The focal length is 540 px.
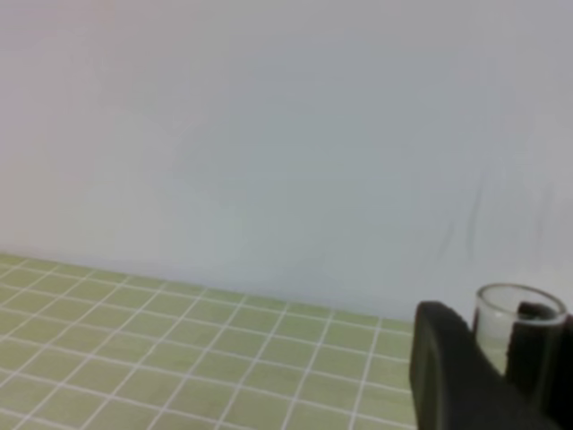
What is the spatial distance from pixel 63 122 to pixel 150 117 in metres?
0.110

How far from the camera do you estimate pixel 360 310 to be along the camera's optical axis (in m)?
0.565

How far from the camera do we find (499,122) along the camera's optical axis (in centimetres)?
45.5

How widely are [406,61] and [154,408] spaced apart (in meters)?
0.350

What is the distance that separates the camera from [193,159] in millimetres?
560

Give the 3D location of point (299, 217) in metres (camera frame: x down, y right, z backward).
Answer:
(-0.013, 0.023, -0.548)

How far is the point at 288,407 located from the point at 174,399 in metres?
0.093

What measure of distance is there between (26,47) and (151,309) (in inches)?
11.94

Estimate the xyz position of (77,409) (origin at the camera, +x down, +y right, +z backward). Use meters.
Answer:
(0.141, -0.157, -0.432)

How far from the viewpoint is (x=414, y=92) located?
46.6cm

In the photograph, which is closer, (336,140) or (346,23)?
(346,23)

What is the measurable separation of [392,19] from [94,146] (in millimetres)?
337

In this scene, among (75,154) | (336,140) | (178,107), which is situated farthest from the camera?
(75,154)

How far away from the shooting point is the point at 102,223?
2.078 feet

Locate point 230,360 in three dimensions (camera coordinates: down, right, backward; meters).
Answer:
(0.117, -0.042, -0.489)

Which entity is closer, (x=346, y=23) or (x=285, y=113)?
(x=346, y=23)

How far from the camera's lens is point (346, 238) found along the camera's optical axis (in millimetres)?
541

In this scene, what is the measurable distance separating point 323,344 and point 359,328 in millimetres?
46

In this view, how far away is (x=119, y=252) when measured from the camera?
642 millimetres

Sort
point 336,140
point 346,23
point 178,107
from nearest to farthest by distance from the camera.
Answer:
1. point 346,23
2. point 336,140
3. point 178,107

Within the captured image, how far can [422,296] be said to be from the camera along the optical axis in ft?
1.767

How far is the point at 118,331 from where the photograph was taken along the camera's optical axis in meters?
0.534

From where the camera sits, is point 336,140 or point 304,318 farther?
point 304,318
